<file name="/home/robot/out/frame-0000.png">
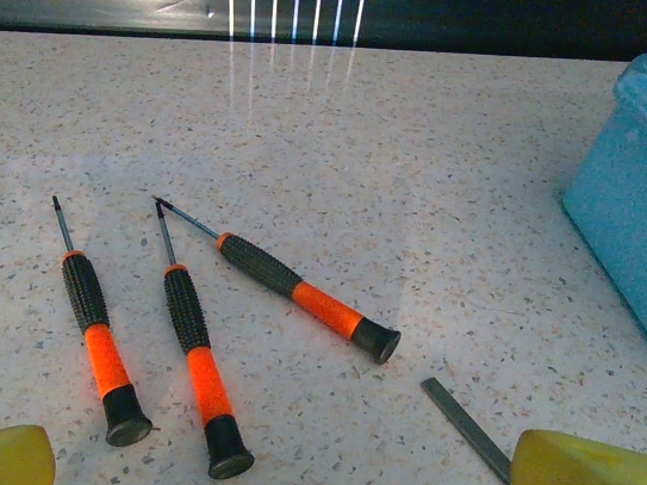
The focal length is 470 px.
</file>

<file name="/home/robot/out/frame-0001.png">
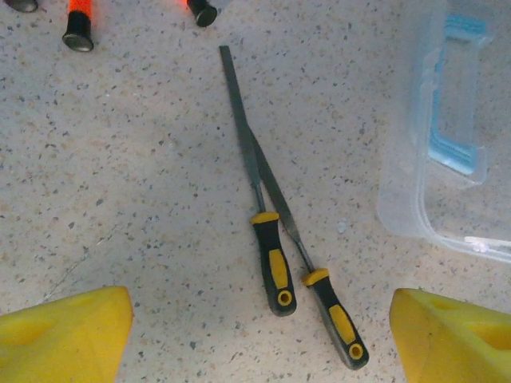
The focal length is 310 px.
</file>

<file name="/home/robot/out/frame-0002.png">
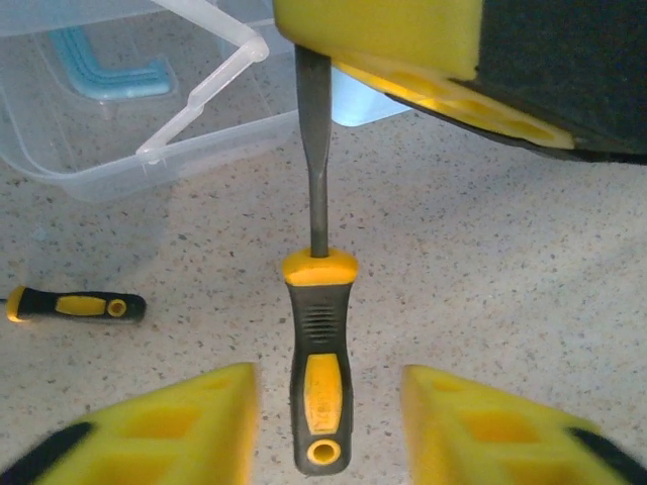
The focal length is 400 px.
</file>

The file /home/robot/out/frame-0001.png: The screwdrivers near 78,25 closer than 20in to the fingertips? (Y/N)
Y
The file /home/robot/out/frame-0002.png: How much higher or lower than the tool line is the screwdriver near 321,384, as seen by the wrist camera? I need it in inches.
up 0.2in
